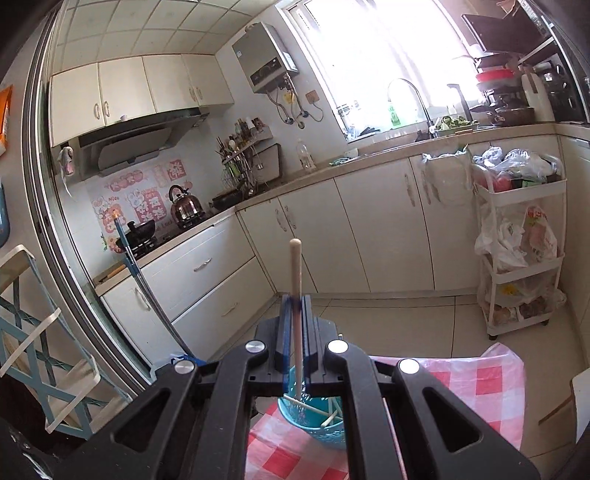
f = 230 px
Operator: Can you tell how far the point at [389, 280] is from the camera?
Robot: 44.7 in.
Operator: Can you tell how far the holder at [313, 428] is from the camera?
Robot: 8.0 in.
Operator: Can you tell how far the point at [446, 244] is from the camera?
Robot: 33.1 in.
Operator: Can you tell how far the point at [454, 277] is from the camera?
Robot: 34.6 in.
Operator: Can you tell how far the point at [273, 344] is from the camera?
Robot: 3.4 in.
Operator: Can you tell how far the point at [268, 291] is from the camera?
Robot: 66.4 in.
